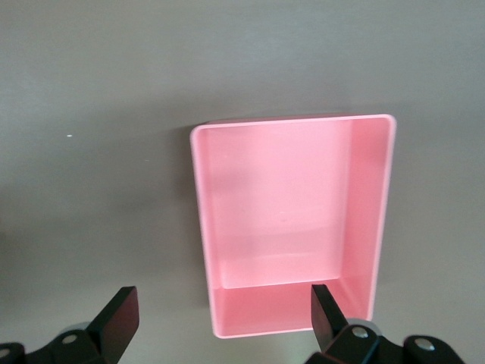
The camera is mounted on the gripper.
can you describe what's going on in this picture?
an empty pink container sits on a plain grey surface, with soft shadows to its left. dark parts of a gripper poke in along the bottom edge.

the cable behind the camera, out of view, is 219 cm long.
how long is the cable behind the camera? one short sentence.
the cable is 219 cm long.

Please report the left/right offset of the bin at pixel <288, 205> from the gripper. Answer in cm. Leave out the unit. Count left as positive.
-8.6

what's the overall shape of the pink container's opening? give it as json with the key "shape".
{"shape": "rectangle"}

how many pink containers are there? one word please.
one

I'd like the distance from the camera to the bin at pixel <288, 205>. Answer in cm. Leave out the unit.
48.2

